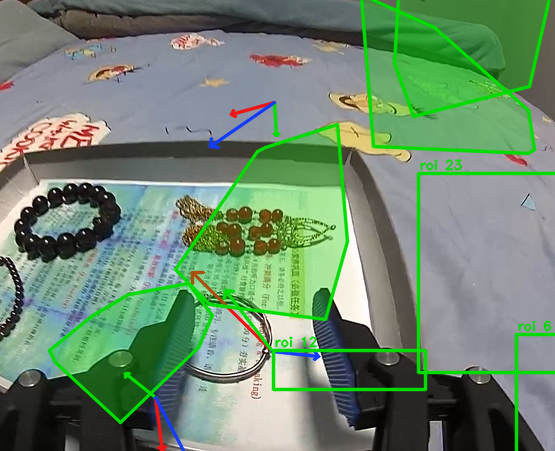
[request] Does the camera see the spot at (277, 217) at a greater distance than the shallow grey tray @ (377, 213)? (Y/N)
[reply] Y.
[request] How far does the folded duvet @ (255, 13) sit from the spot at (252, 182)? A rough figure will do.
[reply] The distance is about 906 millimeters.
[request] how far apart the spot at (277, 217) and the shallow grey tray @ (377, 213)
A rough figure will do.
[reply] ~65 millimeters
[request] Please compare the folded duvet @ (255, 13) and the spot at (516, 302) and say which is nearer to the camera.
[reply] The spot at (516, 302) is in front.
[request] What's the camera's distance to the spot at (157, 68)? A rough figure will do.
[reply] Looks like 527 millimeters.
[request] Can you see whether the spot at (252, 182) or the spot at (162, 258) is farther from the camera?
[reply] The spot at (252, 182) sits farther back.
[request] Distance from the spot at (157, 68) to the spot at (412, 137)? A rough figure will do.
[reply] 477 millimeters or so.
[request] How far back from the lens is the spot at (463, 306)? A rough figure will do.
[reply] 160 millimeters.
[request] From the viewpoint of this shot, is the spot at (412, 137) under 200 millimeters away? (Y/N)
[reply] N.
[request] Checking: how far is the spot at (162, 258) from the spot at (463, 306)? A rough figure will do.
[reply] I get 183 millimeters.
